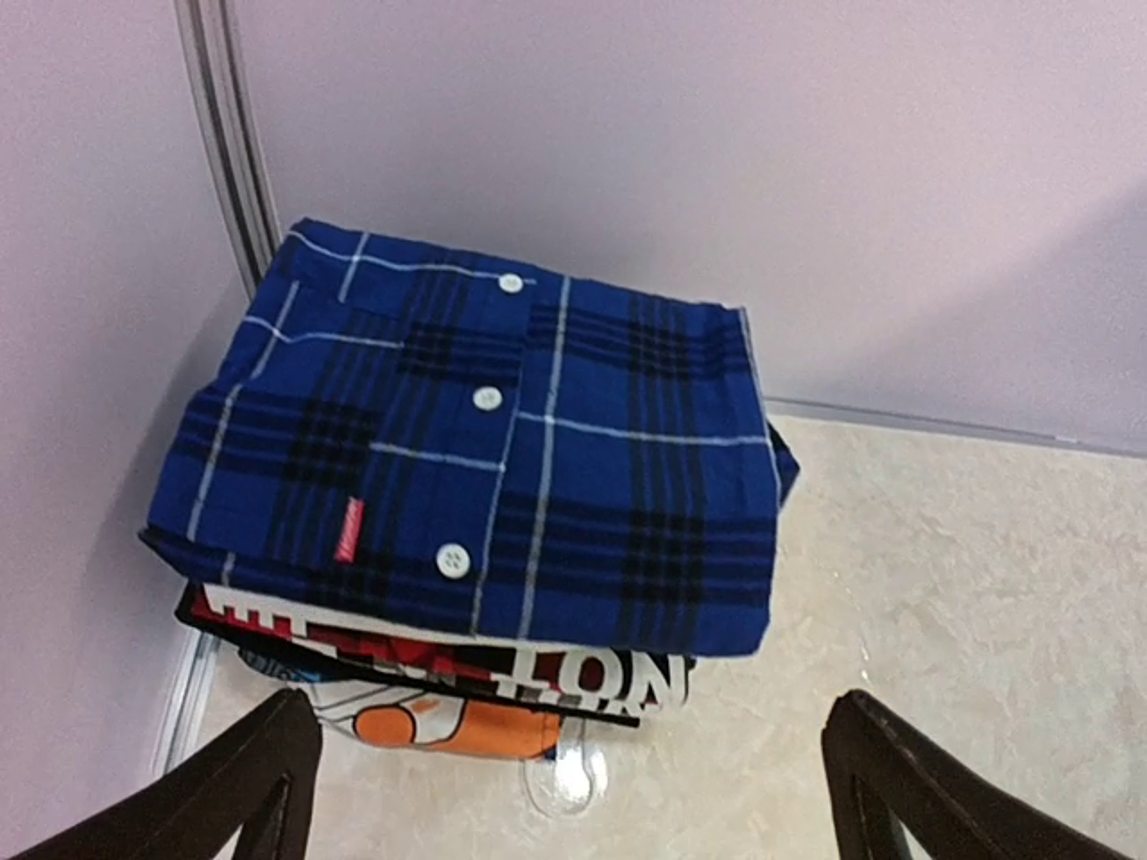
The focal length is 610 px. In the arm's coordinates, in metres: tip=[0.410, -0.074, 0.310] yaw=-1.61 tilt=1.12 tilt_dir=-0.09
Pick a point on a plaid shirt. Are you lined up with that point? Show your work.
Plaid shirt: at (504, 457)
Going straight down, the gripper lands at: (518, 812)
Gap right in the picture ~ -0.017 m
Gap up in the picture ~ 0.131 m
Picture right, in the arm's axes = (cos(yaw), sin(yaw)) = (cos(-1.61), sin(-1.61)) = (-0.039, -0.999)
Picture up, in the arm's axes = (-sin(yaw), cos(yaw)) = (0.999, -0.039)
Move = gap right * picture right + gap up * picture up = -0.017 * (-0.039, -0.999) + 0.131 * (0.999, -0.039) = (0.132, 0.012) m
Goal = tip + move = (0.410, -0.074) + (0.132, 0.012) = (0.542, -0.062) m
Length of the move = sqrt(0.132**2 + 0.012**2) = 0.133 m
Lined up (within 0.02 m)? 0.133 >= 0.02, so no
